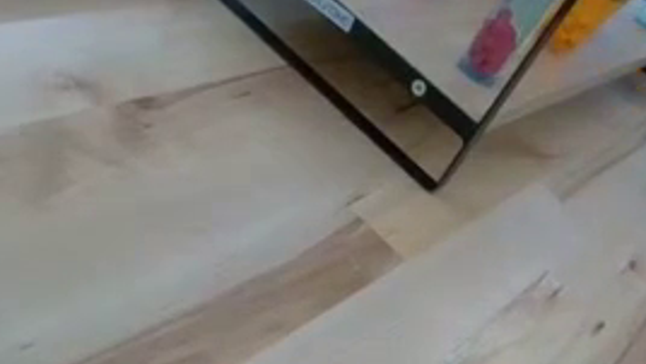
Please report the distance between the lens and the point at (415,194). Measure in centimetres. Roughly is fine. 40 centimetres.
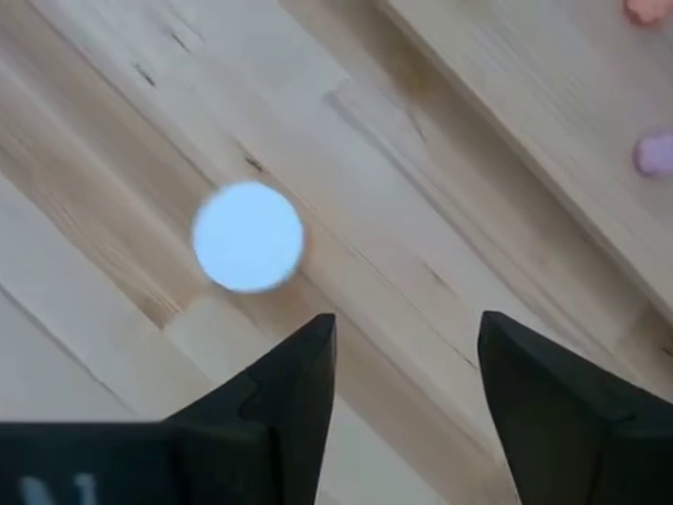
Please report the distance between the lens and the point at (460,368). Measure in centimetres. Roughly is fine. 25 centimetres.
